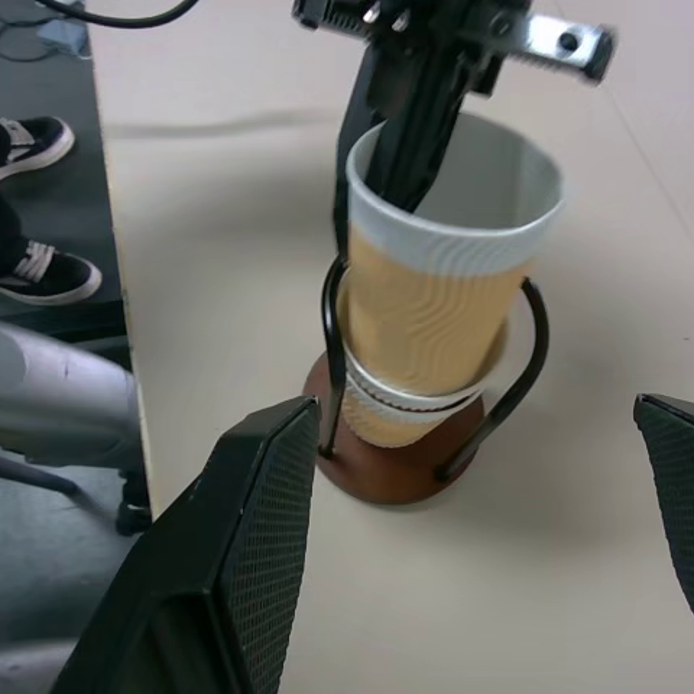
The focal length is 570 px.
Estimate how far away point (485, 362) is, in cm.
22.1
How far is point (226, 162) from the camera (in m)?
0.376
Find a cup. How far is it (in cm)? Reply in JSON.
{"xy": [435, 273], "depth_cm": 16.6}
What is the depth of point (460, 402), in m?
0.233
